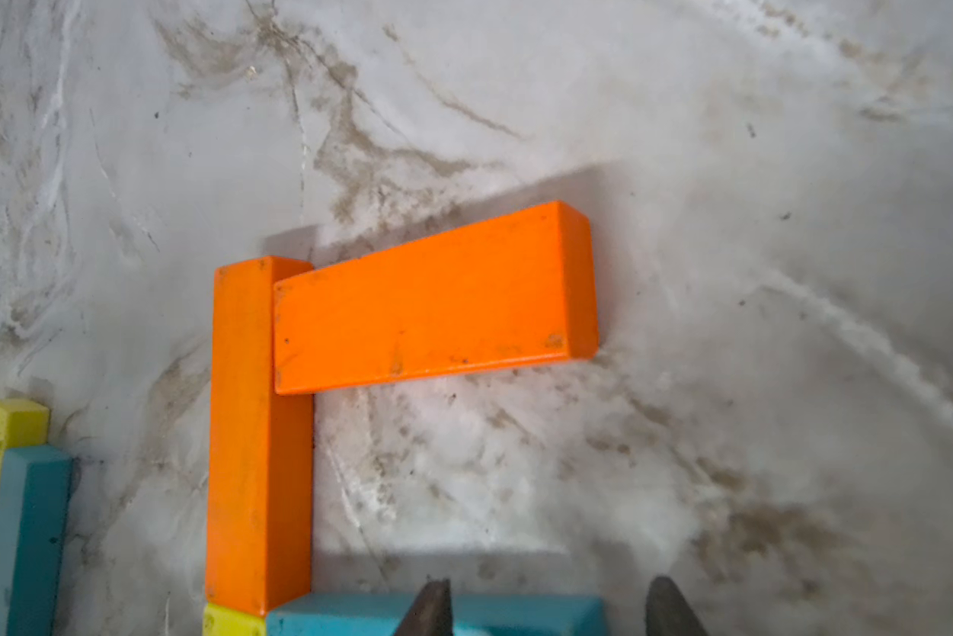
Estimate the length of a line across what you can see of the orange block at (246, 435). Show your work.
Actual size ~ 3.0 cm
Opposite edges: (210, 435), (312, 437)
Size in pixels = sqrt((312 - 210)**2 + (437 - 435)**2) = 102 px
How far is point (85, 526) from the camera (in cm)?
21.2
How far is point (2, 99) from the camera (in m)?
0.303
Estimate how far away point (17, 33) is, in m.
0.298
